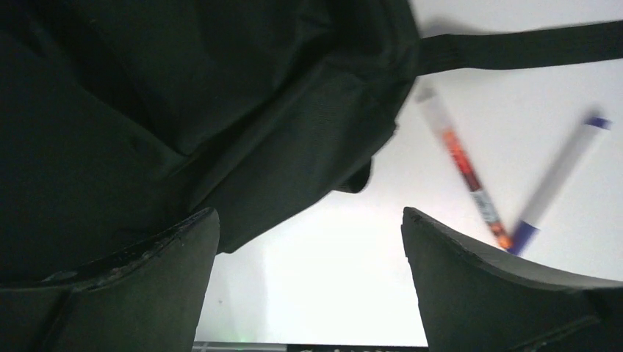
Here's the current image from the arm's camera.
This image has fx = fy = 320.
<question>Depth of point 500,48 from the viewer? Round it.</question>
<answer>about 0.23 m</answer>
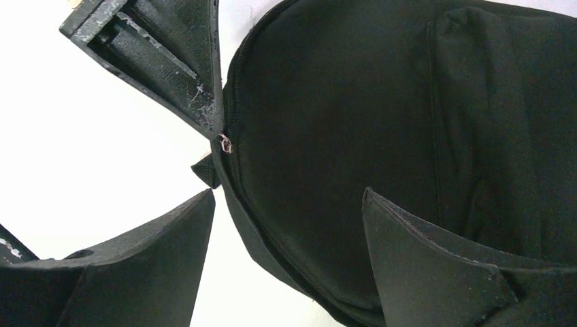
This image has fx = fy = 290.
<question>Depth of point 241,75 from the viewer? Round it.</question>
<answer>about 0.24 m</answer>
